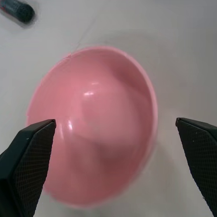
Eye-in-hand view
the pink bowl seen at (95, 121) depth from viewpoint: 8.1in
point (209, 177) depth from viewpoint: 2.9in
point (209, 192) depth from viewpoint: 2.9in
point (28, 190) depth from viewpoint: 2.5in
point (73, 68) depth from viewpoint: 8.0in
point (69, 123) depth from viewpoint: 8.6in
